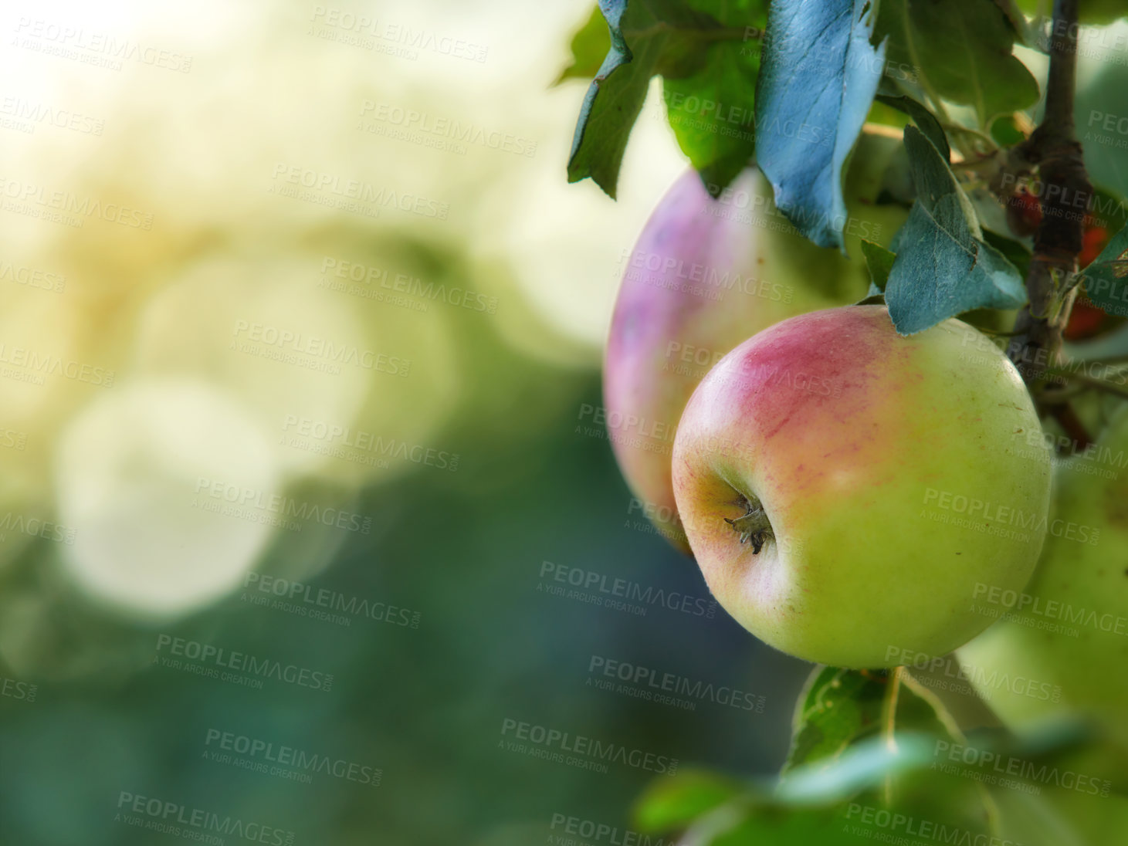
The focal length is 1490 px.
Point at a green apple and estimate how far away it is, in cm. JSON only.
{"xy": [710, 310], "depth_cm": 31.7}
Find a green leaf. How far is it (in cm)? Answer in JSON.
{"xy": [944, 253], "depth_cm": 25.0}
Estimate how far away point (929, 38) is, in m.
0.312
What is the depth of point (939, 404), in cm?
26.0
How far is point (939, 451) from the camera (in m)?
0.258
